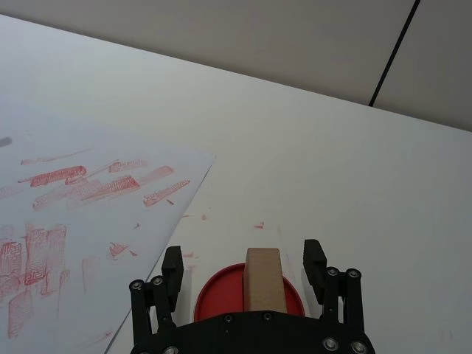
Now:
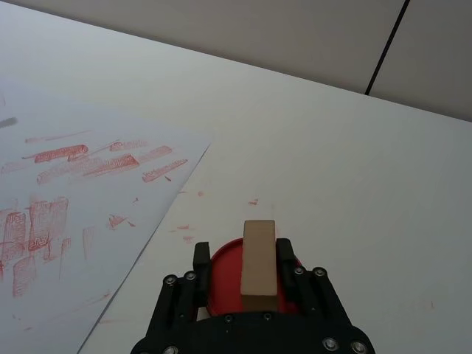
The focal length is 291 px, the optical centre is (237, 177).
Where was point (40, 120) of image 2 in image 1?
[37, 140]
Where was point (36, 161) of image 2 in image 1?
[32, 185]
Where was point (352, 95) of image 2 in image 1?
[357, 107]
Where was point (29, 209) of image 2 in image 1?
[25, 238]
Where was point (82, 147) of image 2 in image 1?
[81, 168]
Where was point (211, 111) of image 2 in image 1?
[213, 127]
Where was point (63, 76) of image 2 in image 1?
[60, 92]
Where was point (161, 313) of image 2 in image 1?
on the gripper
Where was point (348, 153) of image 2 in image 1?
[355, 170]
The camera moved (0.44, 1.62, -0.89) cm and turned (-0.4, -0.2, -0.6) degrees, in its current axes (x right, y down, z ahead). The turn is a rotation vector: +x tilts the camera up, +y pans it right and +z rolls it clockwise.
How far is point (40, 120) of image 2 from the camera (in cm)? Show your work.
In image 1: (37, 140)
Lens distortion: small
With the camera's turn undone = (37, 140) rotated by (0.4, 0.2, 0.6) degrees = (39, 136)
Parallax in y = 136 − 120 = 16 px
Pixels from centre = 136 − 177 = -41 px
Depth = (focal length × move down − pixels from centre × move ahead) / parallax = (291 × 1.62 − (-41) × (-0.89)) / 16 = (471.42 − 36.49) / 16 = 434.93 / 16 = 27.2 cm
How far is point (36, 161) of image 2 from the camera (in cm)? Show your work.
In image 1: (32, 185)
Lens distortion: small
With the camera's turn undone = (32, 185) rotated by (0.4, 0.2, 0.6) degrees = (33, 181)
Parallax in y = 181 − 161 = 20 px
Pixels from centre = 181 − 177 = 4 px
Depth = (focal length × move down − pixels from centre × move ahead) / parallax = (291 × 1.62 − 4 × (-0.89)) / 20 = (471.42 − (-3.56)) / 20 = 474.98 / 20 = 23.7 cm
